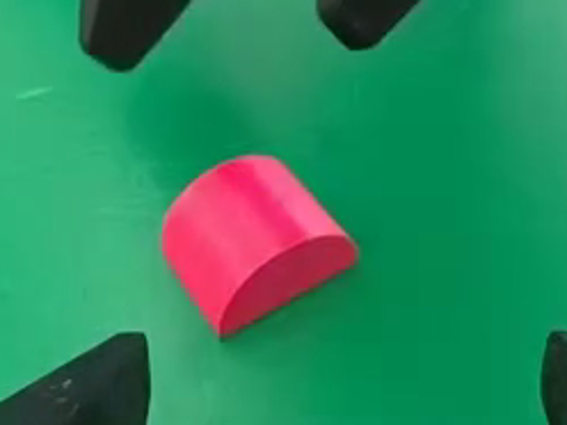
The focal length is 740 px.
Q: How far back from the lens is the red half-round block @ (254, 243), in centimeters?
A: 15.7 centimeters, roughly.
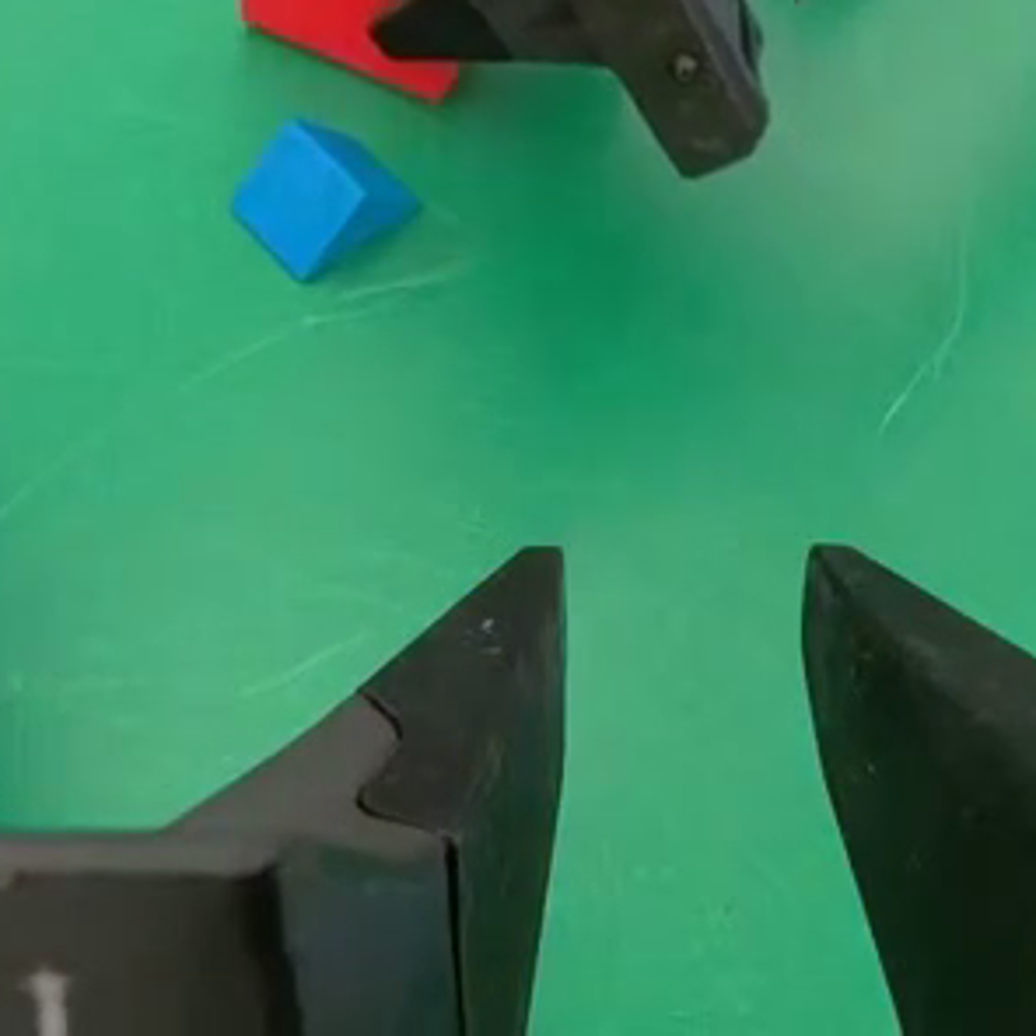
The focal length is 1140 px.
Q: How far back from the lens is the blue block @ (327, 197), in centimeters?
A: 27.7 centimeters, roughly.
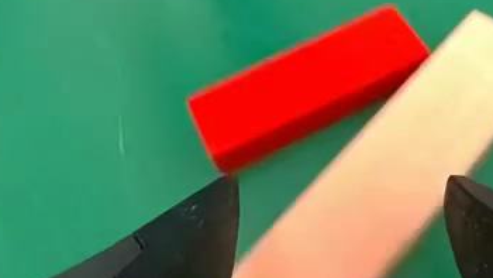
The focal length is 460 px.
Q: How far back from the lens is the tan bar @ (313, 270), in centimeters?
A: 11.5 centimeters, roughly.
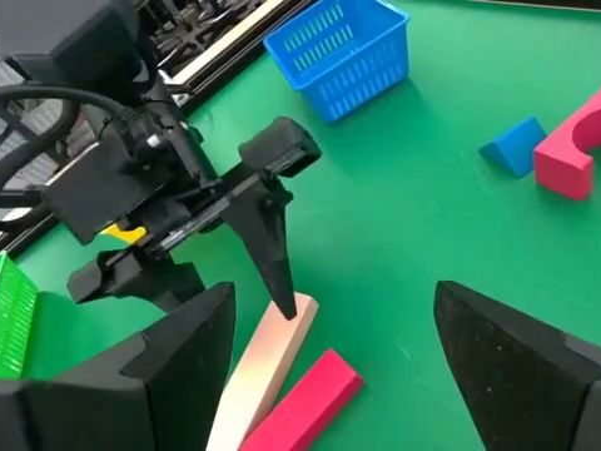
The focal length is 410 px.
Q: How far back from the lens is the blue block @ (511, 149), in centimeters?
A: 26.4 centimeters, roughly.
